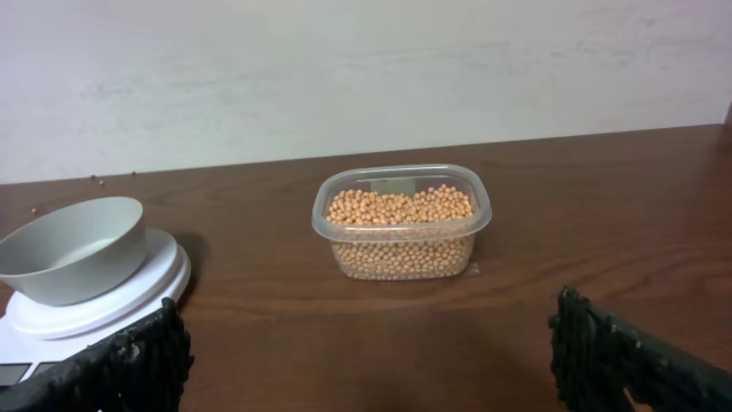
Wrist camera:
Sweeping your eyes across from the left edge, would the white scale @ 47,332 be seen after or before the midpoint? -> before
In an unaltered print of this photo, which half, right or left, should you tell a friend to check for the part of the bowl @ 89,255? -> left
